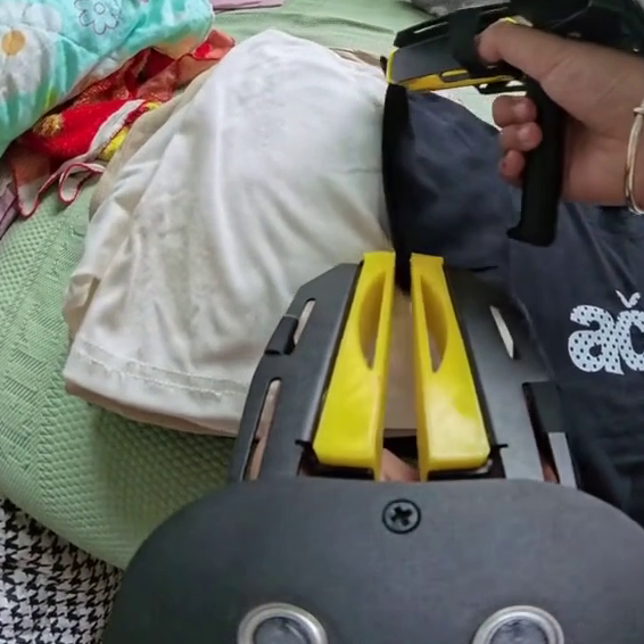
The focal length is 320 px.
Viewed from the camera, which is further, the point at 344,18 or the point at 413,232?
the point at 344,18

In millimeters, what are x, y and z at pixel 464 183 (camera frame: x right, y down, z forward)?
(124, -123, 247)

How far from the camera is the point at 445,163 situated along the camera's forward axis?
0.245 m

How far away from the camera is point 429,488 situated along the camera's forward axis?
53mm

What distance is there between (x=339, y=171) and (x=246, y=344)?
0.127 meters

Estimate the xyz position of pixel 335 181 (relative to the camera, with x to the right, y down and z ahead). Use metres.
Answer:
(0.006, -0.091, 0.198)

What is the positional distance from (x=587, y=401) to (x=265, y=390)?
0.334 m

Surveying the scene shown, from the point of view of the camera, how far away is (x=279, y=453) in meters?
0.070

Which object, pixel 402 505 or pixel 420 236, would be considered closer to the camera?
pixel 402 505

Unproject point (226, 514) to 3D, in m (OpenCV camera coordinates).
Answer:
(-0.020, 0.037, 0.056)

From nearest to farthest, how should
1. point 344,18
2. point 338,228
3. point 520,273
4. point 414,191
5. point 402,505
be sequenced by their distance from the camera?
point 402,505
point 338,228
point 414,191
point 520,273
point 344,18

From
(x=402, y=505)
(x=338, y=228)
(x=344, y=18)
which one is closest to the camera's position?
(x=402, y=505)

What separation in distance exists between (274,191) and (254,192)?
12mm

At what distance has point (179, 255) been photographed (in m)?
0.168

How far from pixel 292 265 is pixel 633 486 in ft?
1.301

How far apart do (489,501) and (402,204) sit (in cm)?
20.8

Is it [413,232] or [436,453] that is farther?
[413,232]

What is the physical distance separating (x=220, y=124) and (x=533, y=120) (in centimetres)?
19.1

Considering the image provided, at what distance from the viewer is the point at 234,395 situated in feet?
0.548

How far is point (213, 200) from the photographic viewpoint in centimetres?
17.2

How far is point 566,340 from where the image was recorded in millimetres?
276

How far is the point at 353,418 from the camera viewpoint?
74mm

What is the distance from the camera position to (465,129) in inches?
10.84
